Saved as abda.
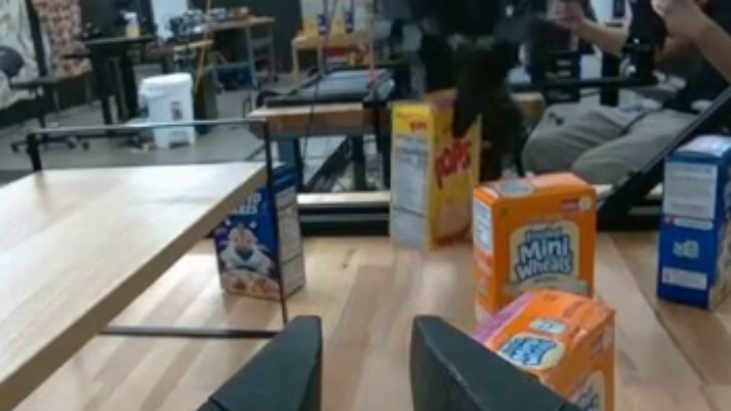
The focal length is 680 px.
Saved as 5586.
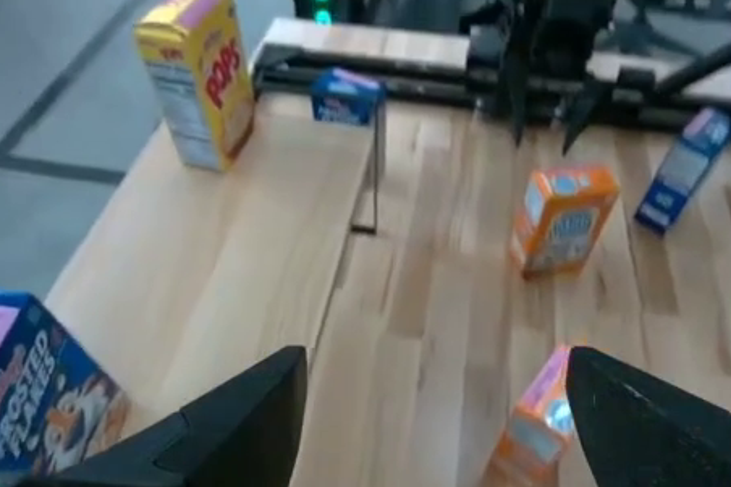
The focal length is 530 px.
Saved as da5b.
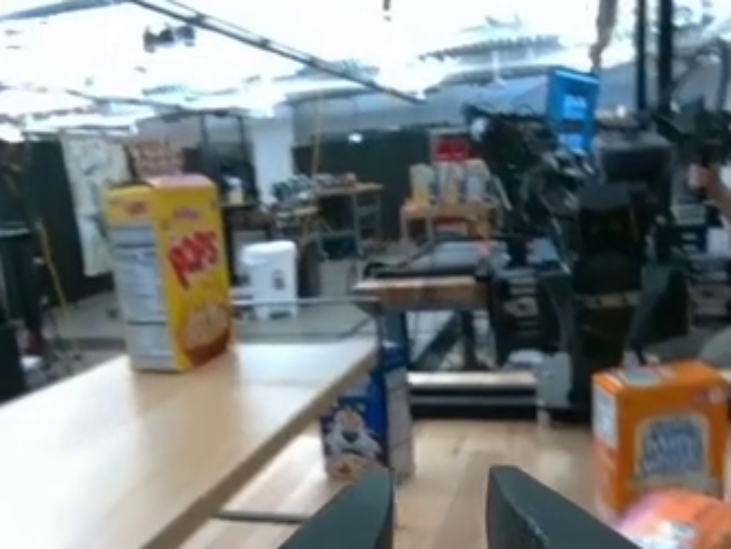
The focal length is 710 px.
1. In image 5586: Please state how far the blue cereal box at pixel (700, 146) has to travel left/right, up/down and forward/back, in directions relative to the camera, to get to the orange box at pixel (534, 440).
left 20.9 cm / down 24.9 cm / back 15.2 cm
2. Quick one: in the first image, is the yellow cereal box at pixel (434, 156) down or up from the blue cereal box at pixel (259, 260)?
up
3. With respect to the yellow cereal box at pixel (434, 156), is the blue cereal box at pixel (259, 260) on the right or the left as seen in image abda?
left
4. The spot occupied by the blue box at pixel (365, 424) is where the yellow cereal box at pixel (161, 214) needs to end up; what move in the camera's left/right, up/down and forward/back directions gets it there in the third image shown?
right 12.6 cm / down 14.4 cm / forward 16.1 cm
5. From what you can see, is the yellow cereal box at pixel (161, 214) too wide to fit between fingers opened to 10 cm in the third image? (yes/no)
no
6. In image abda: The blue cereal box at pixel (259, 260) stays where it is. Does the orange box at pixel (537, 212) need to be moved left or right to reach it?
left
